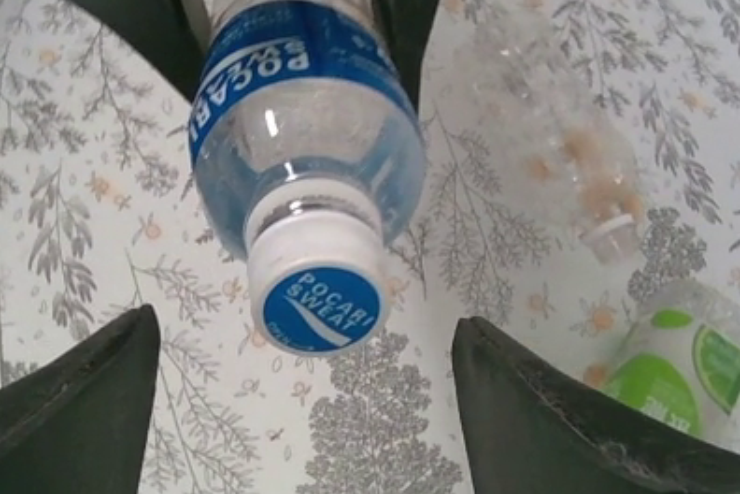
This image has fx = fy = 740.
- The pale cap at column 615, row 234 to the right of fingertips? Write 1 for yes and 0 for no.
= 1
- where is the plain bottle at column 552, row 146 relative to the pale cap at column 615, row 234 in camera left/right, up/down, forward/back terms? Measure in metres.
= left by 0.016; up by 0.058; forward by 0.063
